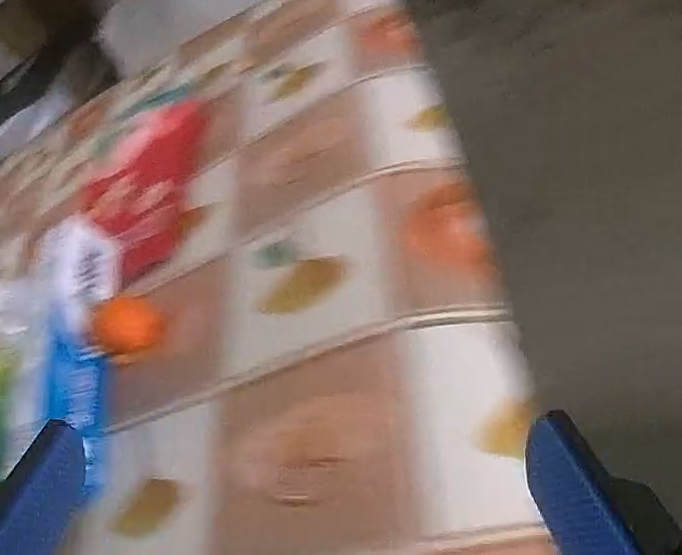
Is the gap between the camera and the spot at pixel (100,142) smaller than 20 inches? No.
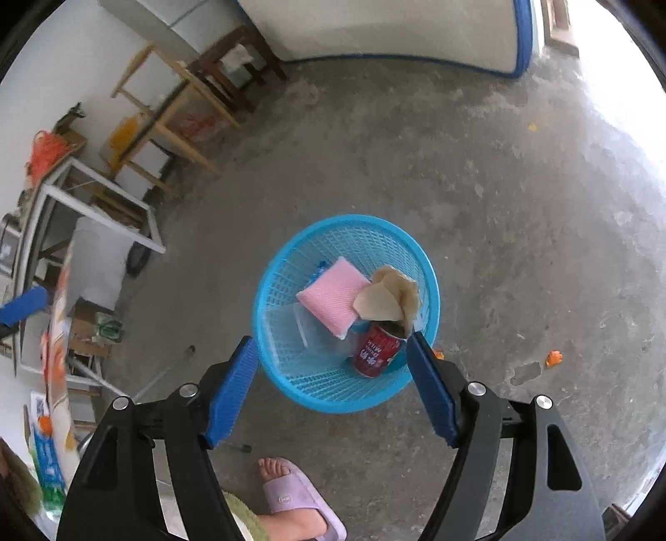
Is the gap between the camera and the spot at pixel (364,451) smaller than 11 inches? No.
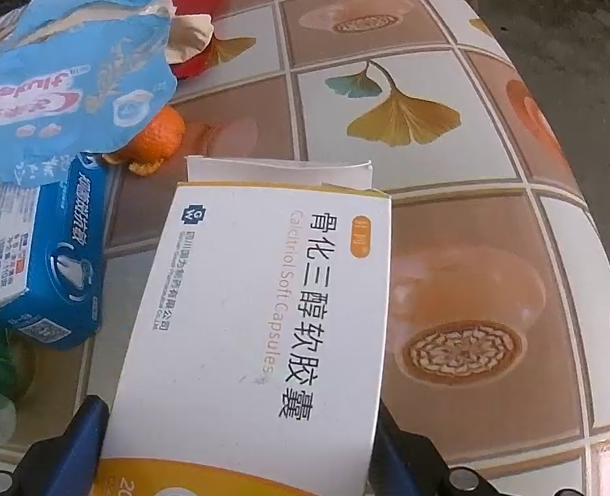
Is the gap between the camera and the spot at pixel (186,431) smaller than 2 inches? No.
